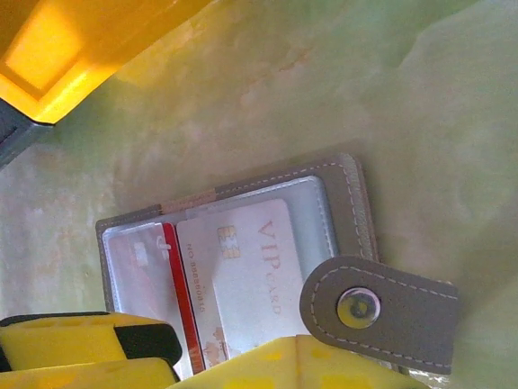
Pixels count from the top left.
Before approaching the card holder at 349,194, the arm must first move 2 cm right and 3 cm up.
The fingertips would come level with the card holder at 349,194 after a forward move of 3 cm.
